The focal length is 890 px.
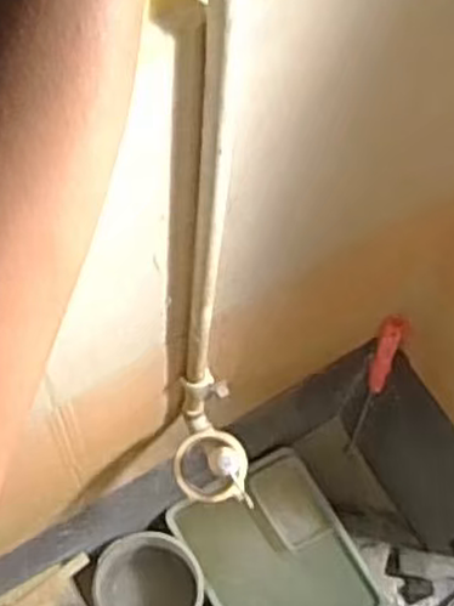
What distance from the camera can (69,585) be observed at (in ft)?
5.54

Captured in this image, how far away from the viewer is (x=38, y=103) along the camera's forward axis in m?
0.25

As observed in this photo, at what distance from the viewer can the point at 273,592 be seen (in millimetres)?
1871

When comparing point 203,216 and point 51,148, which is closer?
point 51,148

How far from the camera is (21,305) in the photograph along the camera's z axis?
0.832 ft

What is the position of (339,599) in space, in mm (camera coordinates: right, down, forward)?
(240, 635, 1880)

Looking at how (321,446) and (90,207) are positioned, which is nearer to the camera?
(90,207)

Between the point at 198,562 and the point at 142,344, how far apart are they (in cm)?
93.4

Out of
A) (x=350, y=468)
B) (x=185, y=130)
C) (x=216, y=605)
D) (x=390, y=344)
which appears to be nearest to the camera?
(x=185, y=130)

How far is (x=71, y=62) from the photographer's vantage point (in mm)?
255

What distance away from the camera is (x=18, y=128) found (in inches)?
9.71

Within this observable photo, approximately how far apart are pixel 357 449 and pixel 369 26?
4.596 feet

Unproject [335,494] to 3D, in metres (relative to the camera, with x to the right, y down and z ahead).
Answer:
(0.245, 0.435, 2.009)

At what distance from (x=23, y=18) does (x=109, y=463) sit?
3.739ft

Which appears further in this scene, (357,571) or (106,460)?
(357,571)

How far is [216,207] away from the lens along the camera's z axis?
29.41 inches

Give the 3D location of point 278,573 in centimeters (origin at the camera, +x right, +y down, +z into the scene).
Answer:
(11.1, 58.1, 187.6)

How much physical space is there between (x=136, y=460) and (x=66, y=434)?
1.036 ft

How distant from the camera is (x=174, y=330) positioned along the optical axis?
3.308ft

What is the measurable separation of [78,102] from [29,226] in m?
0.04

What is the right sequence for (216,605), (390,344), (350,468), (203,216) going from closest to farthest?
(203,216), (390,344), (216,605), (350,468)

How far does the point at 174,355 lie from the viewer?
3.530 ft

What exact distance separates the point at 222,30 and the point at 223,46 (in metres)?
0.01
